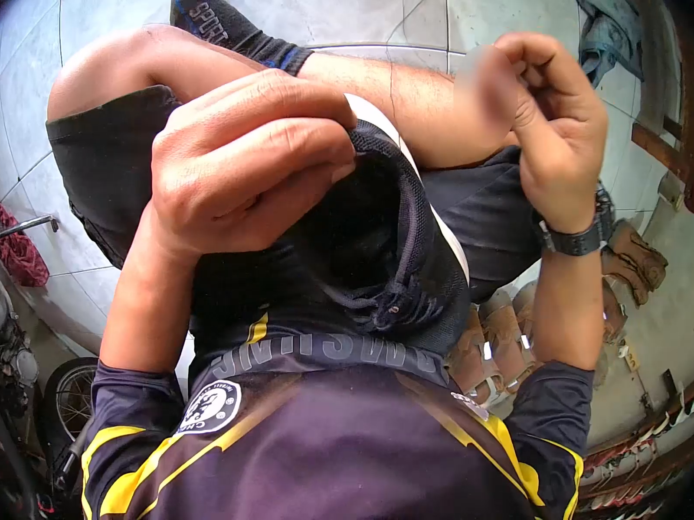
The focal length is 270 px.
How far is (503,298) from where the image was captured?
0.614m

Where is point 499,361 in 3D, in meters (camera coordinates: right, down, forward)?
(0.389, 0.261, 0.565)

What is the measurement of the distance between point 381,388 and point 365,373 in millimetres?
17

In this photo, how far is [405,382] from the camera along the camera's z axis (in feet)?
0.582

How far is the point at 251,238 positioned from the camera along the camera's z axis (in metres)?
0.130

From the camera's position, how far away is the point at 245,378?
0.179 metres

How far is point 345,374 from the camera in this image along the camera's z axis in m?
0.172

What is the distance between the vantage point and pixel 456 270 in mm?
230

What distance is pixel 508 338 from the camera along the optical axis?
0.557m

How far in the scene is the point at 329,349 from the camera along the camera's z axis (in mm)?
222

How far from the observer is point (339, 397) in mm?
158

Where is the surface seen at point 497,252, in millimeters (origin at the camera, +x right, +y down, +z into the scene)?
(167, -7, 263)

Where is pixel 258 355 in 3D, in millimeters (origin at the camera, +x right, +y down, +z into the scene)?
(-77, 84, 214)

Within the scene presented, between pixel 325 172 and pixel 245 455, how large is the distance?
0.164 m
